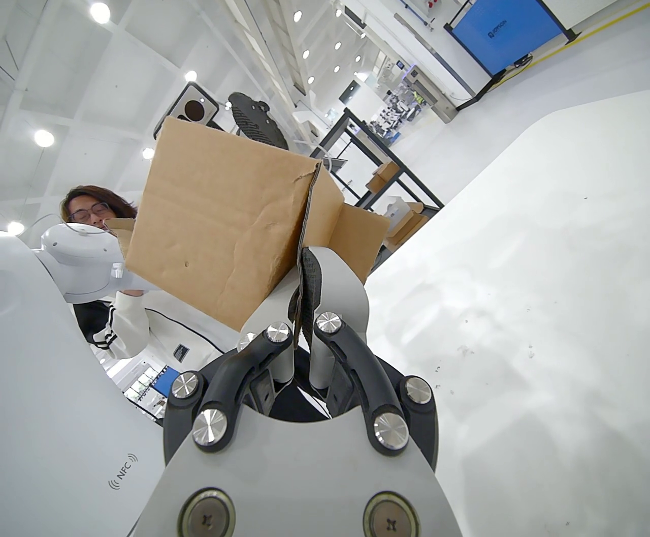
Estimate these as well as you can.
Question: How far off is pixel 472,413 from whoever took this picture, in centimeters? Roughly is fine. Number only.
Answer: 21

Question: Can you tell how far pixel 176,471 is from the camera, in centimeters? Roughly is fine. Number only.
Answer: 6

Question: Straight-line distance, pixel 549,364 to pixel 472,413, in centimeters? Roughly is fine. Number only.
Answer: 7

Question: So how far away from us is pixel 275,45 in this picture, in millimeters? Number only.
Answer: 4409

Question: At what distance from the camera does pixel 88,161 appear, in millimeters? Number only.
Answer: 3532

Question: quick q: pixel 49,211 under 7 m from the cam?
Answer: yep

